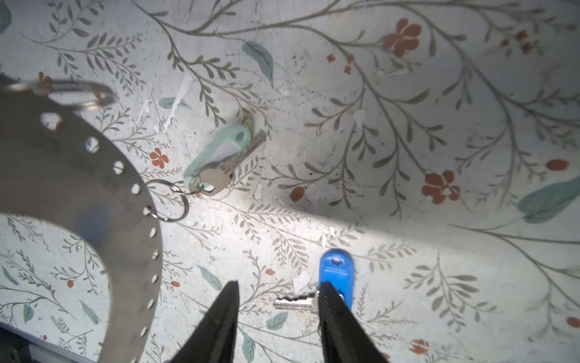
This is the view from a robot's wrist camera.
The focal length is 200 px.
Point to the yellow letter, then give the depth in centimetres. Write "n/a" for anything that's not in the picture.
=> n/a
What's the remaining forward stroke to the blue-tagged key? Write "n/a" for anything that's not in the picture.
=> 3.1 centimetres.
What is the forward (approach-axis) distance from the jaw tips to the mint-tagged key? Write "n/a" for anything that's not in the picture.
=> 6.4 centimetres.
